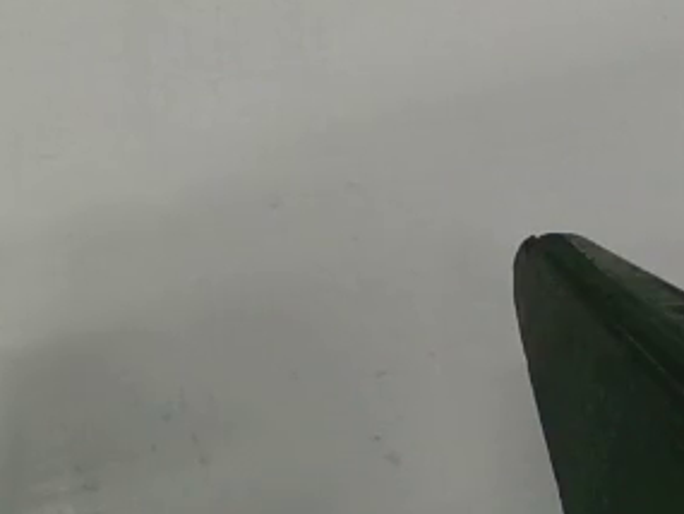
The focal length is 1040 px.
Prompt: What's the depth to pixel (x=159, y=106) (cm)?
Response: About 21.8 cm from the camera.

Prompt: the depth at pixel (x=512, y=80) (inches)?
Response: Pixel (x=512, y=80) sits about 9.3 in away.

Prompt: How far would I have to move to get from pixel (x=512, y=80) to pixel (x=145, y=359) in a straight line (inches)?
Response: Around 4.1 in, point to point.

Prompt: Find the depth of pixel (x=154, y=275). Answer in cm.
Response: 20.4 cm from the camera.

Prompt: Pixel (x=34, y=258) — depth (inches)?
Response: I'd estimate 7.9 in.

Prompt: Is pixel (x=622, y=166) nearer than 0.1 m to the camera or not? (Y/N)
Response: N

